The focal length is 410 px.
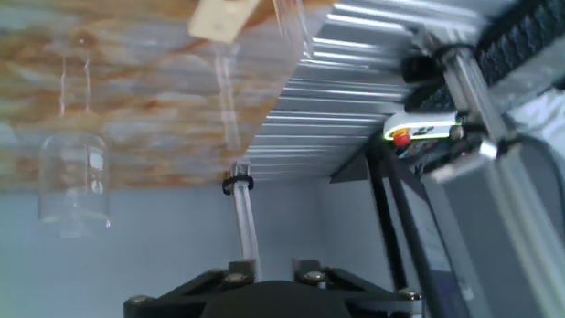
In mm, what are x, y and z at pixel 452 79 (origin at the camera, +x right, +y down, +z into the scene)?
(210, -99, 512)

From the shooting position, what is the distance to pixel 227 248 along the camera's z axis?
989mm

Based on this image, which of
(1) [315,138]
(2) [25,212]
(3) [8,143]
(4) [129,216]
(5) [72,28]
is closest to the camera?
(5) [72,28]

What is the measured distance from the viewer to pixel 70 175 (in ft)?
1.781

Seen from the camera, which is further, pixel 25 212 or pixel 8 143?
pixel 25 212

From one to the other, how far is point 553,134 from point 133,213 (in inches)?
39.89

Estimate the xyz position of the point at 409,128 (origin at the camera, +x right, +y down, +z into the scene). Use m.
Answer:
(0.220, -0.053, 0.717)

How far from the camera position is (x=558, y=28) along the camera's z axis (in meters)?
0.526

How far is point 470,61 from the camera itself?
1.661 feet

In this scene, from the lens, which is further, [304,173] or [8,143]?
[304,173]

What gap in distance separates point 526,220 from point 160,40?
1.396ft

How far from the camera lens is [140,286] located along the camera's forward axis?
0.875 m

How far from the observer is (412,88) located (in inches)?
25.56

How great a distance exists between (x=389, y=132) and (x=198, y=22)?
18.99 inches

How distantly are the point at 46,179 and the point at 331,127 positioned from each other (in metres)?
0.443

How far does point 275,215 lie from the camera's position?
1063 millimetres

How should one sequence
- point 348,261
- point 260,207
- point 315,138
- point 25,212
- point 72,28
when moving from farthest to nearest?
point 348,261 → point 260,207 → point 25,212 → point 315,138 → point 72,28

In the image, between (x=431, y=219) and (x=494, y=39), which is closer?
(x=494, y=39)

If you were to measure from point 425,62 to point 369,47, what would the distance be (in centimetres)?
8.9

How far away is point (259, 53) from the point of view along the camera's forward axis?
493 mm

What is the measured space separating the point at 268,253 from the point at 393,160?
413mm

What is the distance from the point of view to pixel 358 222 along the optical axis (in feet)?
3.858

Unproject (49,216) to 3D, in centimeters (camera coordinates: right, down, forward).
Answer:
(-29.0, 7.1, 51.9)
